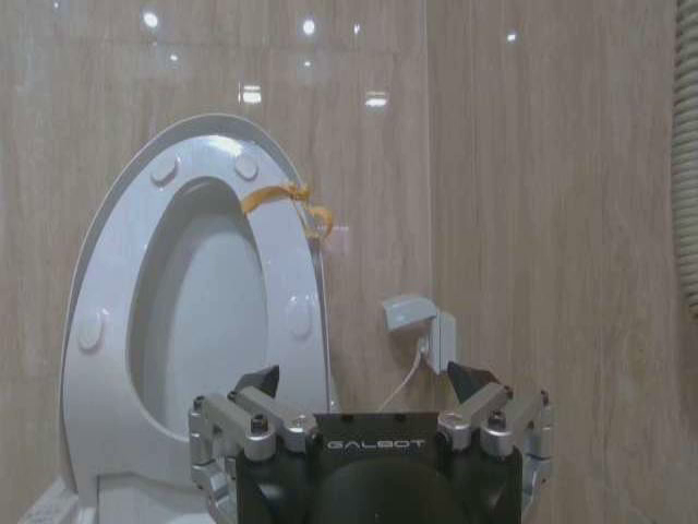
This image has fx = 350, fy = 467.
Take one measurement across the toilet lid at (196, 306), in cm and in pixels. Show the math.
True size ≈ 35.7 cm
Edge pixels: (67, 316), (323, 298)
Apparent size = sqrt((323 - 67)^2 + (316 - 298)^2) = 257 px
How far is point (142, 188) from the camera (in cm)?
54.5
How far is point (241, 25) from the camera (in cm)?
84.9
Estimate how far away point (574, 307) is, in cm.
38.7
